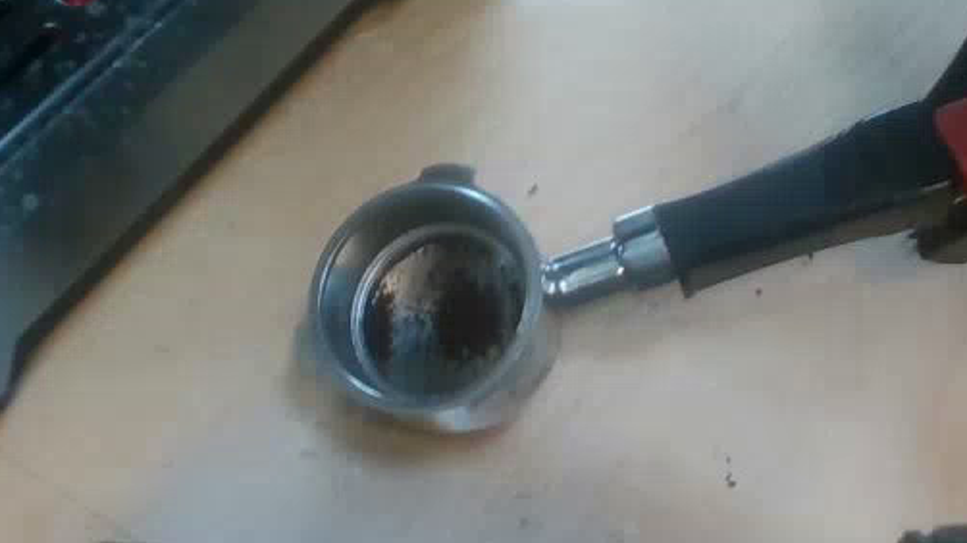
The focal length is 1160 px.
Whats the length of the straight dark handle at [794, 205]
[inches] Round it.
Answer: approx. 3 in
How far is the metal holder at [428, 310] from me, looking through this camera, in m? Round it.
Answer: approx. 0.32 m
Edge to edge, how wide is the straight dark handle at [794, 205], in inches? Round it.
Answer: approx. 1 in
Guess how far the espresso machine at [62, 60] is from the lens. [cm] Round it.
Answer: approx. 29 cm
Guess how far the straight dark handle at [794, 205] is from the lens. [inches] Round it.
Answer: approx. 11 in
